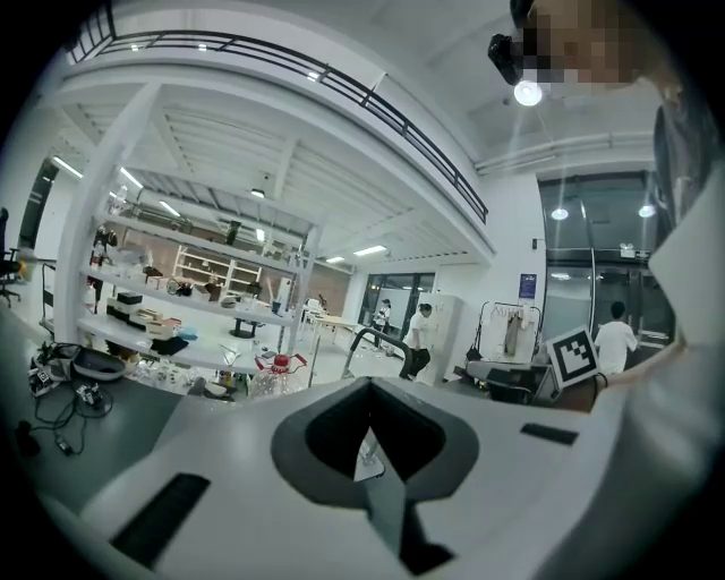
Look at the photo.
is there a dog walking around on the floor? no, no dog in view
Okay, the point at (258, 317) versus the point at (395, 160): which one's closer to the camera? The point at (258, 317) is closest.
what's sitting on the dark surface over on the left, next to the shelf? there's a tangle of dark cables and gear on it.
Say the depth of the point at (219, 385). 114 cm or so.
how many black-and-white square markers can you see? there's just one black-and-white square marker.
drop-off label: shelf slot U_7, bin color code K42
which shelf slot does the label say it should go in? it should go in shelf slot U_7.
How far is the jug at (274, 368) from where the picture was taken? Depth: 62 cm.
